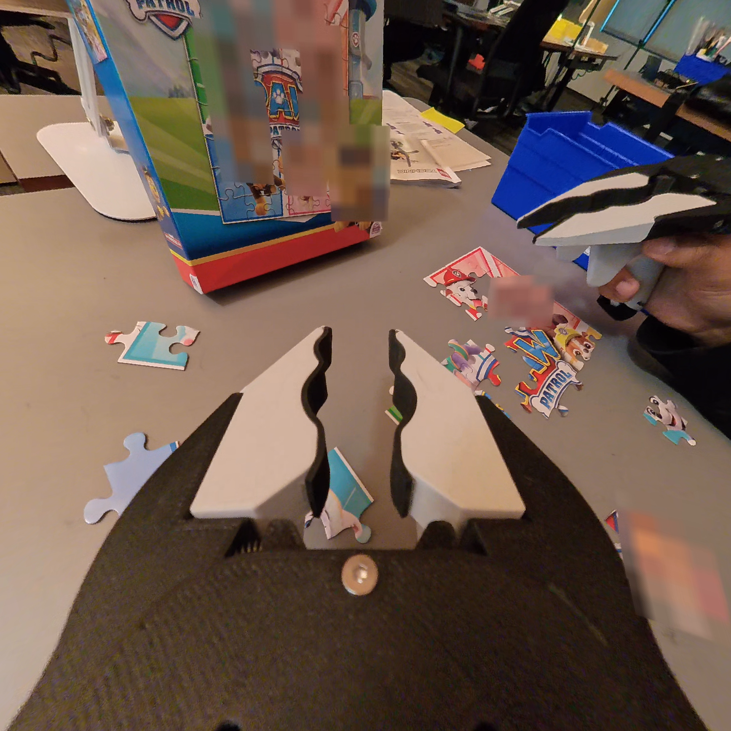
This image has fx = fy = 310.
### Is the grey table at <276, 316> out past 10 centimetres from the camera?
yes

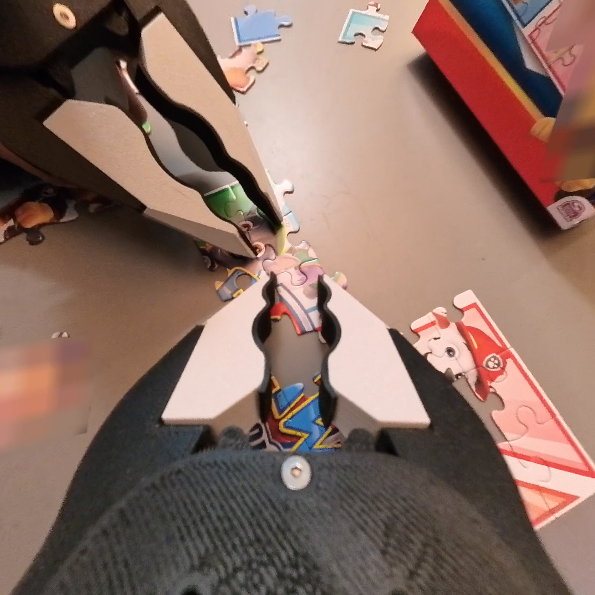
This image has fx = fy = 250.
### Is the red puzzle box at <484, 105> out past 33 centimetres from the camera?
no

